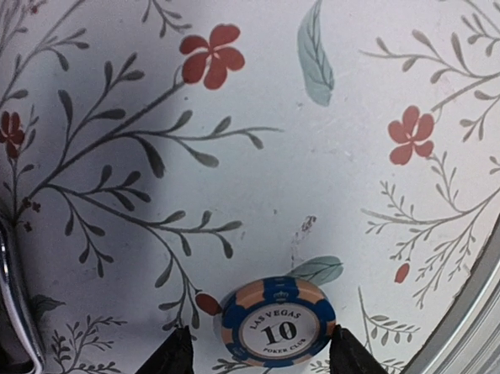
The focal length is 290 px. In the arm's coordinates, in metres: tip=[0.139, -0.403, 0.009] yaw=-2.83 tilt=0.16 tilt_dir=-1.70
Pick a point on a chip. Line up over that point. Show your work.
Chip: pixel (279, 319)
Where the gripper would land: (261, 342)
Gap right in the picture ≈ 0.006 m
Gap up in the picture ≈ 0.013 m
Picture right, in the arm's axes = (cos(yaw), sin(yaw)) = (cos(-2.83), sin(-2.83)) = (-0.952, -0.307)
Picture up, in the arm's axes = (-sin(yaw), cos(yaw)) = (0.307, -0.952)
Move = gap right × picture right + gap up × picture up = 0.006 × (-0.952, -0.307) + 0.013 × (0.307, -0.952) = (-0.002, -0.014) m
New position = tip + move = (0.139, -0.403) + (-0.002, -0.014) = (0.137, -0.417) m
Length of the move = √((-0.002)² + (-0.014)²) = 0.014 m
Lined up before the move (within 0.02 m)? 0.014 < 0.02, so yes
